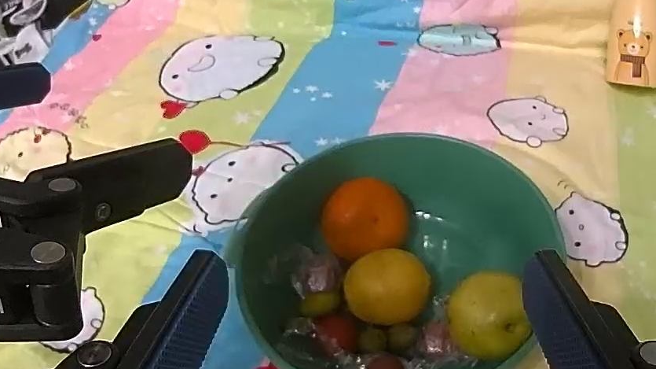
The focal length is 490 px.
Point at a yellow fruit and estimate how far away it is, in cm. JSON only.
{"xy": [387, 283], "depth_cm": 30.4}
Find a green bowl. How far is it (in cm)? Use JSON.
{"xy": [479, 212], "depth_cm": 36.0}
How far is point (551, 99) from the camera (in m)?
0.495
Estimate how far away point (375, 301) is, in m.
0.302
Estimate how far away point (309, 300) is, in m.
0.317
